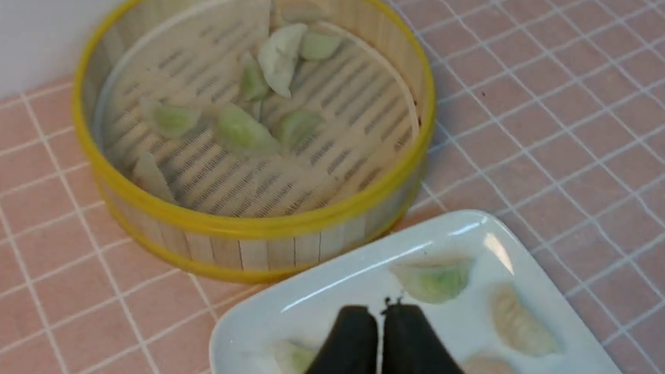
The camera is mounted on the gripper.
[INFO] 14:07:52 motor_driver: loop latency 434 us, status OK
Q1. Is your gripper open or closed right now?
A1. Nearly closed

Q2. does the plate @ (334, 283) exceed 22 cm in distance from the camera
A2. yes

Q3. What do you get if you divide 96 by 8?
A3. Dividing 96 by 8 gives 12.

Q4. Depth reading at pixel (383, 87) in centimeters?
A4. The depth is 53.4 cm.

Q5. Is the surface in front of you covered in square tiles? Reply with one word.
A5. Yes

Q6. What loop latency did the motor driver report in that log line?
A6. 434 us

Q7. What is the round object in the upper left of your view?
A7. A bamboo steamer basket

